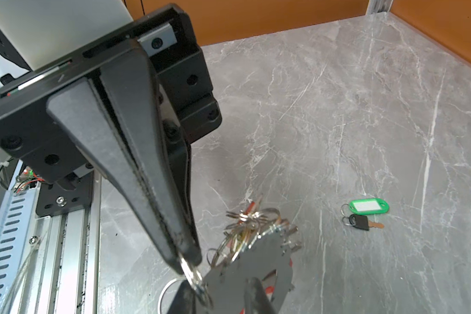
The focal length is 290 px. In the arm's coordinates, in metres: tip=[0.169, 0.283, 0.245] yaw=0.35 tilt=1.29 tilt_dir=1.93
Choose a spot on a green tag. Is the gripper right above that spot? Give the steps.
Green tag: at (368, 206)
Where the gripper would land: below the image
Gap right in the image ~ 0.185 m
Gap up in the image ~ 0.169 m
Image right, in the arm's axes = (cos(yaw), sin(yaw)) = (cos(0.35), sin(0.35)) = (0.939, 0.343)
Image up, in the arm's axes = (-sin(yaw), cos(yaw)) = (-0.343, 0.939)
Move = gap right * image right + gap up * image up = 0.185 * (0.939, 0.343) + 0.169 * (-0.343, 0.939) = (0.116, 0.222) m
New position = tip + move = (0.169, 0.283) + (0.116, 0.222) = (0.285, 0.505) m
Length of the move = sqrt(0.116**2 + 0.222**2) = 0.250 m
Lined up (within 0.02 m)? 0.250 >= 0.02, so no
